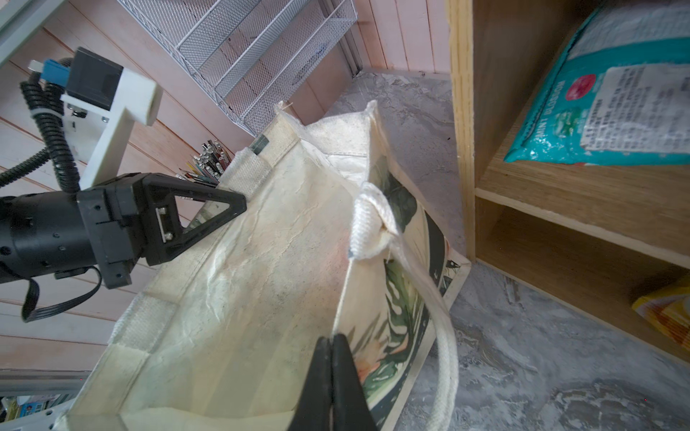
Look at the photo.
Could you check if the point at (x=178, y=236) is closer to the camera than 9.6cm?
No.
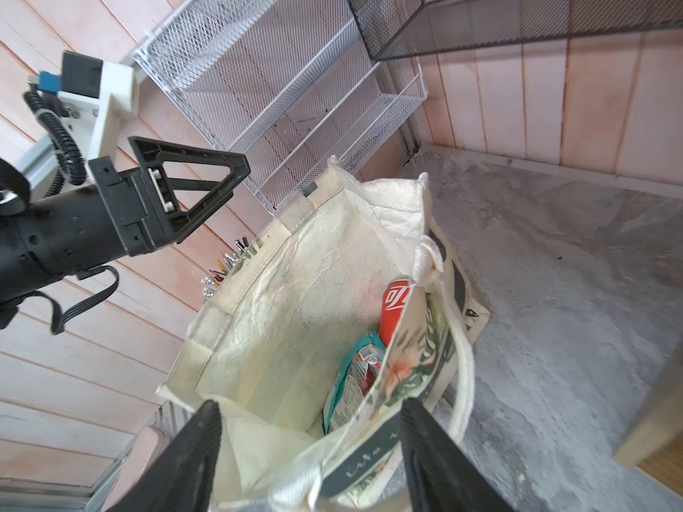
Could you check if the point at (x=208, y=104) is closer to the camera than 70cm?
Yes.
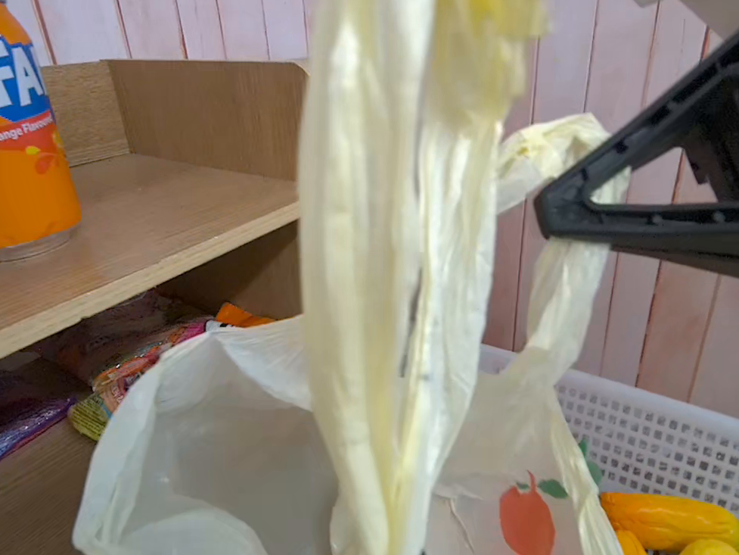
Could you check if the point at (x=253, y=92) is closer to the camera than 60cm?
Yes.
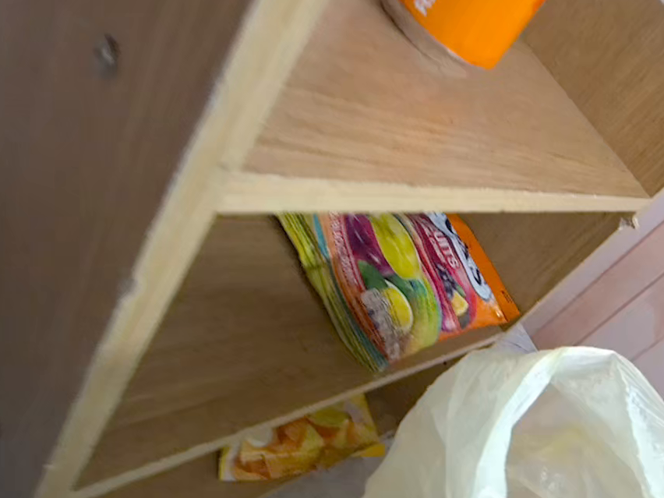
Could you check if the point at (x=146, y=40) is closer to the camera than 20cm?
Yes.
